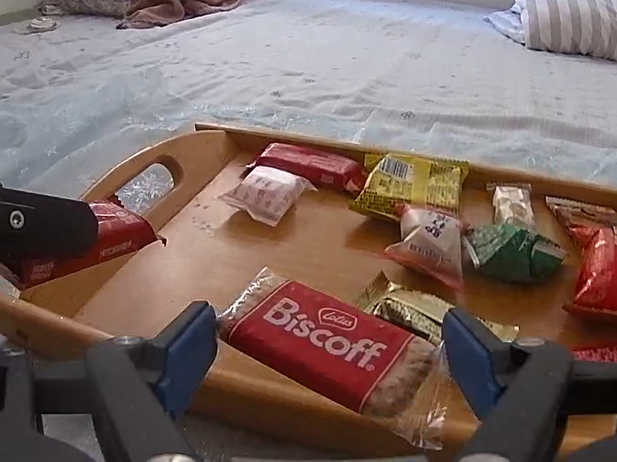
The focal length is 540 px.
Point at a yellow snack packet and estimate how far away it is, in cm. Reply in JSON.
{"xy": [398, 179], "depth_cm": 35.3}
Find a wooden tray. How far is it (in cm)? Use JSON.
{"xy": [330, 247], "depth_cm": 31.1}
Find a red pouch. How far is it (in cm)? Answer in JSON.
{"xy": [330, 170], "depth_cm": 37.2}
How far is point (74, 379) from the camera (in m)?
0.082
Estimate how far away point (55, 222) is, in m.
0.148
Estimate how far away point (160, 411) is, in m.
0.070
